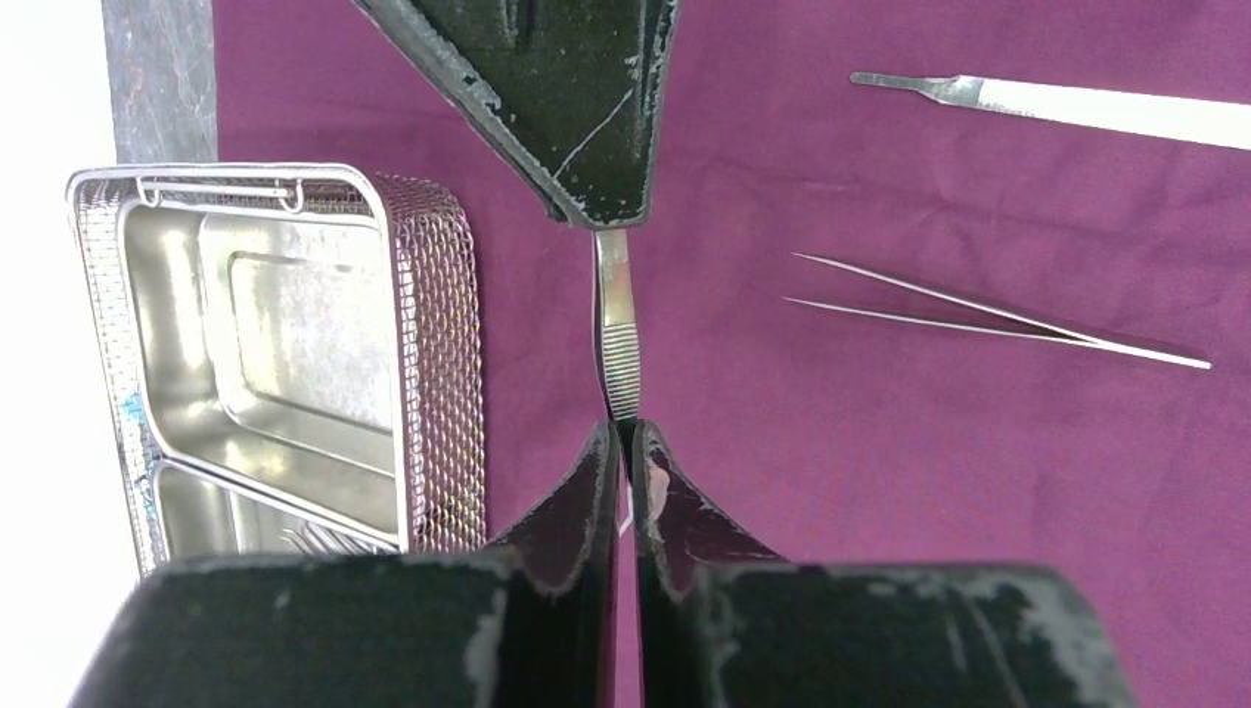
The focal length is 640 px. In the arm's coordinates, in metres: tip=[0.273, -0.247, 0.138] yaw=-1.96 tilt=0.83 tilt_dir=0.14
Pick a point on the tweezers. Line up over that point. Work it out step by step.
Tweezers: at (1061, 335)
Where the gripper would land: (778, 351)
Error right in the image ≈ 0.094 m
Error up in the image ≈ 0.013 m
Image right, in the arm's axes = (cos(yaw), sin(yaw)) = (cos(-1.96), sin(-1.96)) = (-0.379, -0.925)
Image up, in the arm's axes = (-sin(yaw), cos(yaw)) = (0.925, -0.379)
Move = error right * image right + error up * image up = 0.094 * (-0.379, -0.925) + 0.013 * (0.925, -0.379) = (-0.024, -0.092) m
Goal = tip + move = (0.273, -0.247) + (-0.024, -0.092) = (0.249, -0.339) m
Distance to move = sqrt((-0.024)^2 + (-0.092)^2) = 0.095 m
Already lined up (within 0.02 m)? 0.095 >= 0.02, so no
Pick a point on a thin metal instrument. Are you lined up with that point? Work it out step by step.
Thin metal instrument: at (1161, 117)
Where the gripper would land: (778, 351)
Error right in the image ≈ 0.112 m
Error up in the image ≈ 0.080 m
Image right, in the arm's axes = (cos(yaw), sin(yaw)) = (cos(-1.96), sin(-1.96)) = (-0.379, -0.925)
Image up, in the arm's axes = (-sin(yaw), cos(yaw)) = (0.925, -0.379)
Move = error right * image right + error up * image up = 0.112 * (-0.379, -0.925) + 0.080 * (0.925, -0.379) = (0.032, -0.134) m
Goal = tip + move = (0.273, -0.247) + (0.032, -0.134) = (0.305, -0.381) m
Distance to move = sqrt(0.032^2 + (-0.134)^2) = 0.138 m
Lined up (within 0.02 m)? 0.138 >= 0.02, so no
